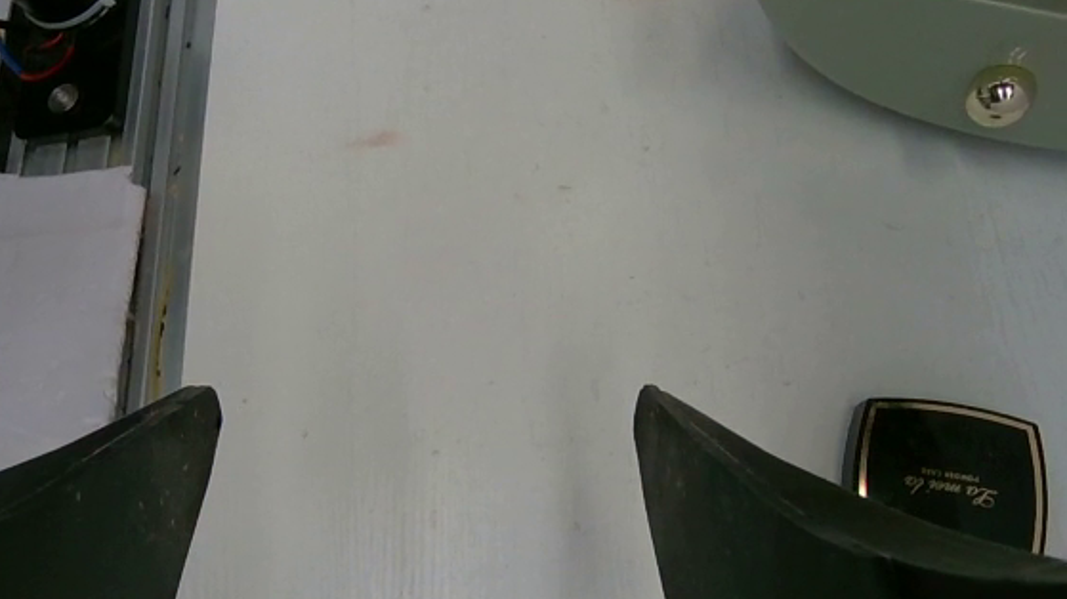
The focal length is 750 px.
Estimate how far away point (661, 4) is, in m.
0.40
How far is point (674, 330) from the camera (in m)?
0.34
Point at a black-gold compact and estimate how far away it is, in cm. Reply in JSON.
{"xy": [962, 468], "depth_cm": 28.5}
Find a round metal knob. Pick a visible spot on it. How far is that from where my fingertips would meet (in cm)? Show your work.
Where the fingertips would meet: at (425, 409), depth ≈ 14.9 cm
Round metal knob: at (1001, 96), depth ≈ 28.0 cm
Forward = object depth − fingertip depth = 28.0 − 14.9 = 13.1 cm
Right of the fingertips ≈ 21.3 cm
Down from the fingertips ≈ -10.4 cm
Total distance = √(forward² + right² + down²) = √(13.1² + 21.3² + (-10.4)²) = 27.1 cm
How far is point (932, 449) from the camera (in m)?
0.29
